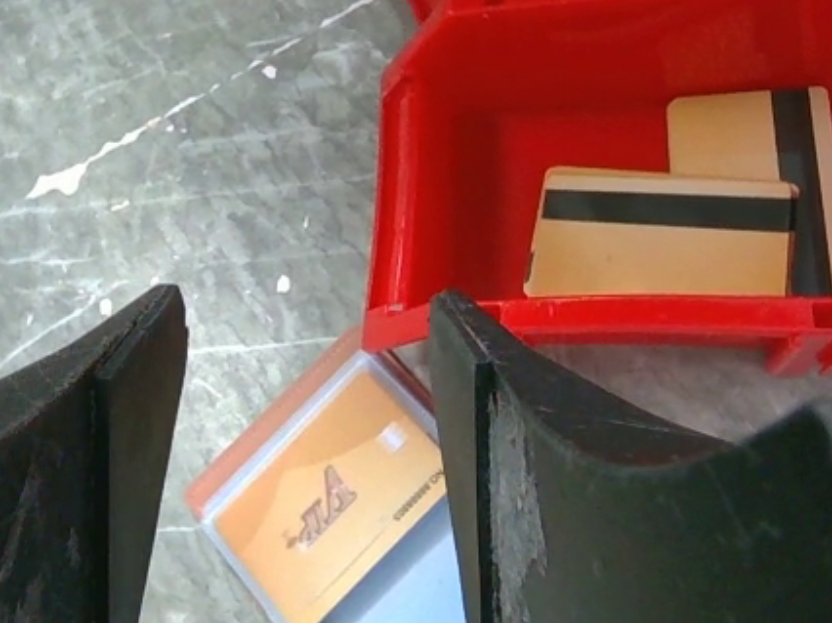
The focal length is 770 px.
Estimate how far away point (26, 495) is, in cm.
7.7
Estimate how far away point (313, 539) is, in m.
0.288
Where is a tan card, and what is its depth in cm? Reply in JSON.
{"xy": [618, 233], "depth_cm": 28.9}
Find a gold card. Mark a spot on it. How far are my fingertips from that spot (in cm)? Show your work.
Where the fingertips would meet: at (319, 296), depth ≈ 14.9 cm
Gold card: at (352, 483), depth ≈ 29.0 cm
Forward = object depth - fingertip depth = 29.0 - 14.9 = 14.1 cm
Right of the fingertips ≈ 1.0 cm
Down from the fingertips ≈ 8.7 cm
Total distance = sqrt(forward^2 + right^2 + down^2) = sqrt(14.1^2 + 1.0^2 + 8.7^2) = 16.6 cm
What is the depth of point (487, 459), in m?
0.096
